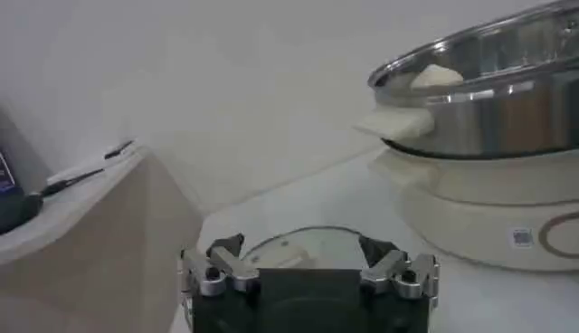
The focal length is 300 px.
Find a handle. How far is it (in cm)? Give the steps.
Pixel: (393, 123)
Edge pixels: (360, 121), (433, 126)
Size in pixels = sqrt((433 - 360)^2 + (126 - 121)^2) = 73 px
Physical size: about 7.8 cm
Depth = focal length * physical size / size in pixels = 300 * 7.8 / 73 = 32.1 cm
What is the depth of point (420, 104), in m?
0.289
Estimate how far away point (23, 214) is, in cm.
43.5
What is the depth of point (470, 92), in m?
0.257
